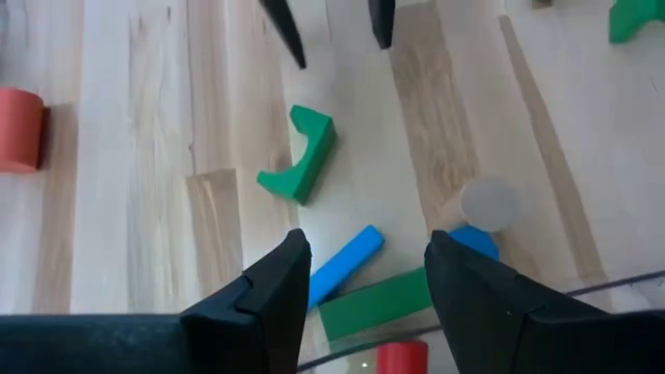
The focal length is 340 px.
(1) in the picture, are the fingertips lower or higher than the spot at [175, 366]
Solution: higher
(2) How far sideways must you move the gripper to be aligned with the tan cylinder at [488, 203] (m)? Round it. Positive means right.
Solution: 0.07
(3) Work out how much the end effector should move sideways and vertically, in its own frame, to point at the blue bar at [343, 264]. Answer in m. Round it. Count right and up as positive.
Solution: [-0.01, -0.06]
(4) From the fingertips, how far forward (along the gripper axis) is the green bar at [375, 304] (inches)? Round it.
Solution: 3
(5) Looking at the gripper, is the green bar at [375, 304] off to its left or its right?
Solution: right
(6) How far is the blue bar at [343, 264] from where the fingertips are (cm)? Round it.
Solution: 10
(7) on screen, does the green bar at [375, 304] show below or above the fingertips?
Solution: below
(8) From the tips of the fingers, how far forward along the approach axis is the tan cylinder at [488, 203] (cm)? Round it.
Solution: 6
